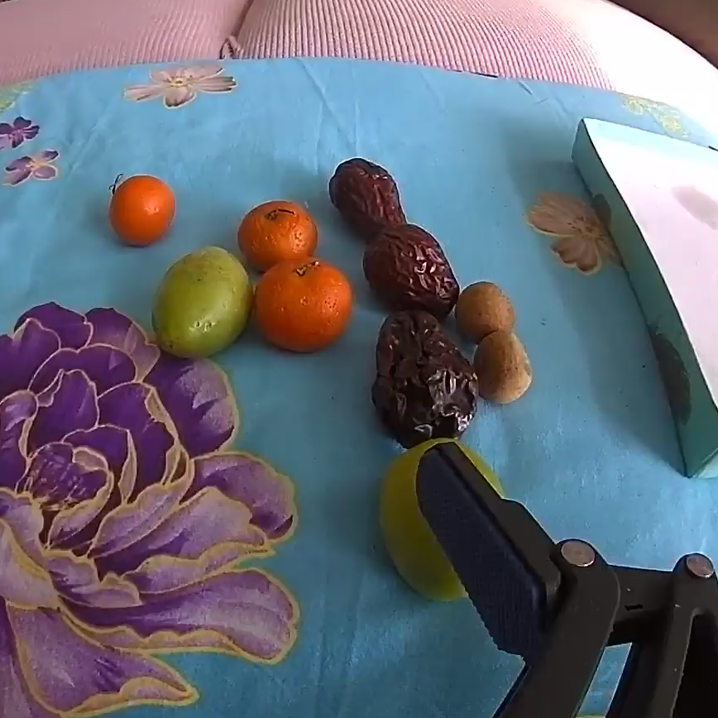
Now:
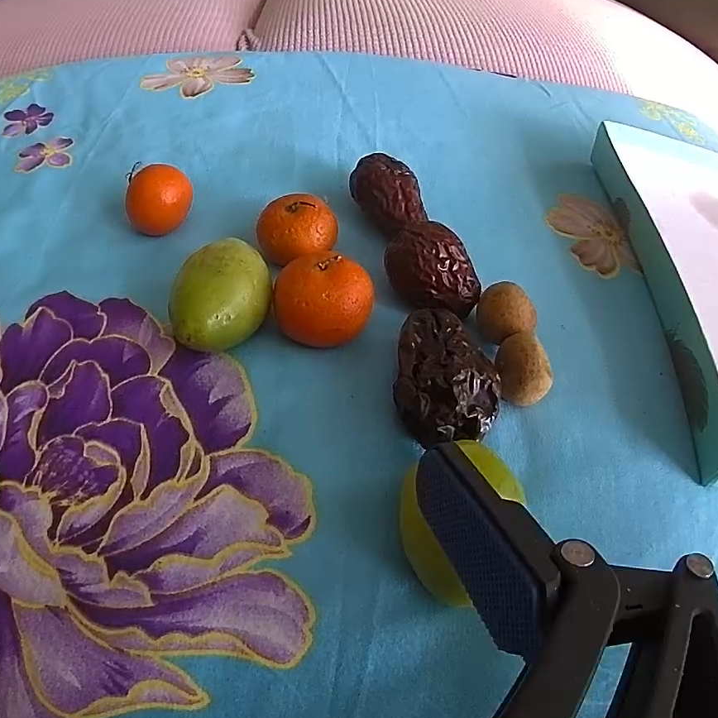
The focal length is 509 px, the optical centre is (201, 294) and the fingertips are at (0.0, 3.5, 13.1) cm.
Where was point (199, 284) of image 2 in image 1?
[180, 292]
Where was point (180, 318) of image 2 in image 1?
[163, 326]
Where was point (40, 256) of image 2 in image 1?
[29, 267]
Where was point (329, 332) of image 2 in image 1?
[309, 336]
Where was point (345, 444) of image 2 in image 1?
[325, 445]
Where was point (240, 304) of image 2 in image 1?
[220, 311]
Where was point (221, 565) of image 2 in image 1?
[207, 564]
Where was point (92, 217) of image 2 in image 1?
[77, 227]
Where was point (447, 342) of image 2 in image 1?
[423, 343]
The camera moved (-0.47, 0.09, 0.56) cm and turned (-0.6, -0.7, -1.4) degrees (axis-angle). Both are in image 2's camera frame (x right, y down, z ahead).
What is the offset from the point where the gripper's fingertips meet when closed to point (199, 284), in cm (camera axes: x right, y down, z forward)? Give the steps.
Match in image 1: (180, 292)
Lens distortion: small
Corrected for the turn = (180, 292) rotated by (0.6, 0.7, 1.4) degrees = (186, 286)
Shift in x = 186 − 199 = -13 px
Pixels from centre = 186 − 201 = -15 px
Depth = (focal length × move right − pixels from centre × move ahead) / shift = (509 × (-0.47) − (-15) × 0.56) / (-13) = (-239.23 − (-8.4)) / (-13) = -230.83 / (-13) = 17.8 cm
Right of the camera = (x − centre x) × depth / focal length = (199 − 201) × 17.8 / 509 = -0.1 cm
Down from the camera = (y − centre y) × depth / focal length = (284 − 294) × 17.8 / 509 = -0.3 cm
Offset = (right, down, depth) − fingertips = (-0.1, -0.3, 17.8) − (0.0, 3.5, 13.1) = (-0.1, -3.8, 4.7) cm
Is that point where the fingertips would close? no
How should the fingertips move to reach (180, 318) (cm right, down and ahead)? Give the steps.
Match in image 1: (163, 326)
Lens distortion: too large to triangulate
Depth ≈ 18.6 cm
Right of the camera = (x − centre x) × depth / focal length = (180 − 201) × 18.6 / 509 = -0.8 cm
Down from the camera = (y − centre y) × depth / focal length = (318 − 294) × 18.6 / 509 = 0.9 cm
Offset = (right, down, depth) − fingertips = (-0.8, 0.9, 18.6) − (0.0, 3.5, 13.1) = (-0.8, -2.6, 5.5) cm
Is that point where the fingertips would close? no
